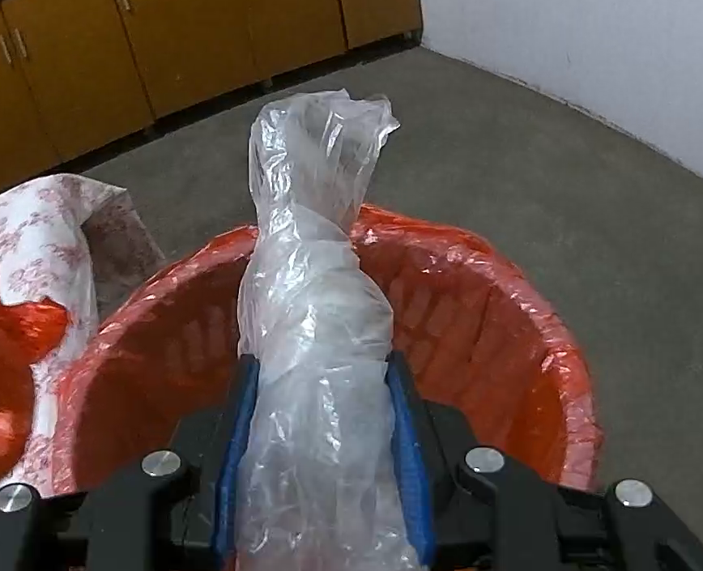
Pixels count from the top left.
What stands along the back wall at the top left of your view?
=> Brown wooden cabinets
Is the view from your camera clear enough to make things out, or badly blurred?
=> Clear enough to make out
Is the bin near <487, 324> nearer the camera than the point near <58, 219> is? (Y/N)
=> Y
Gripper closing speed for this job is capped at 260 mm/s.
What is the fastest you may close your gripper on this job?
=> I may close it at up to 260 mm/s.
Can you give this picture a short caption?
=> Gripper holding clear plastic over a red-lined bin
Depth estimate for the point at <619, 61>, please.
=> 1.174 m
